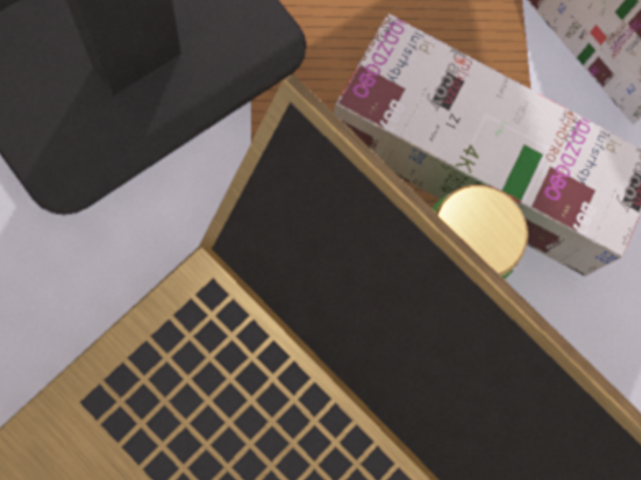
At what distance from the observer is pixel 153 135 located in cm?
63.3

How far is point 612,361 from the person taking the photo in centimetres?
63.5

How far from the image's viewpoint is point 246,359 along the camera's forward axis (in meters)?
0.605

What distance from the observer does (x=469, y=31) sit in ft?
2.229

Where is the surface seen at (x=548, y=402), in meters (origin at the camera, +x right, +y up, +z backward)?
(0.117, -0.083, -0.472)

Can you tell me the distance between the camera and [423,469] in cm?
59.5

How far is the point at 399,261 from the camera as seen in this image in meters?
0.486

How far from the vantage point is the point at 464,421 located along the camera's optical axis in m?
0.533

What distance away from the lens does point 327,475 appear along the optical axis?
0.594 metres

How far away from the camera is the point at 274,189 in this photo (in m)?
0.523
